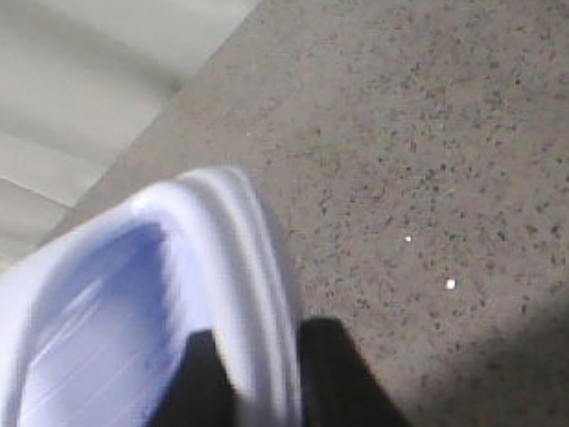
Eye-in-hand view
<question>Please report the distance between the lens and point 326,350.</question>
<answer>106mm</answer>
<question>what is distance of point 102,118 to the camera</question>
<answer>740mm</answer>
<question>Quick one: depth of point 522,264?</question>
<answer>321mm</answer>
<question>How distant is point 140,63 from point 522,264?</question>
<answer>466mm</answer>
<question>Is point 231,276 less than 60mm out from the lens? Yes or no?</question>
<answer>no</answer>
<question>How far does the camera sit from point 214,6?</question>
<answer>644mm</answer>
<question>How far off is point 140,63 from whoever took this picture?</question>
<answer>719mm</answer>
